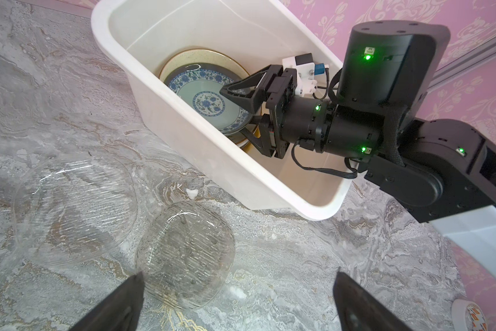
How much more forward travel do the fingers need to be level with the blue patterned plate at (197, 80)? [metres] 0.319 meters
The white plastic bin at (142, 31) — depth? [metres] 0.251 meters
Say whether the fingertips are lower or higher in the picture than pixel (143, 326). Higher
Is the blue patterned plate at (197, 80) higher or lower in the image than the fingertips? Higher
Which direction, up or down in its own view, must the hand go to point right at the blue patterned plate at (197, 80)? Up
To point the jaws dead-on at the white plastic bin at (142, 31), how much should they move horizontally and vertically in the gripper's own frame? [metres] Left 0.119 meters, up 0.125 meters
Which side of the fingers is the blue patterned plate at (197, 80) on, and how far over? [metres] Left 0.069 meters
